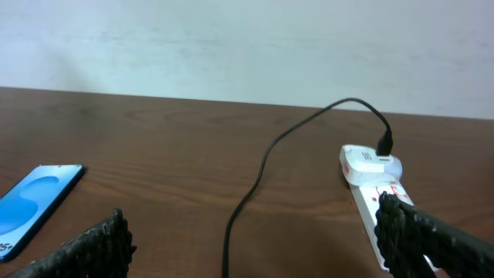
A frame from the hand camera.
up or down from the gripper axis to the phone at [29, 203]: down
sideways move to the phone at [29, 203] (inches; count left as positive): 10.8
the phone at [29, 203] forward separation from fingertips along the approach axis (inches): 7.0
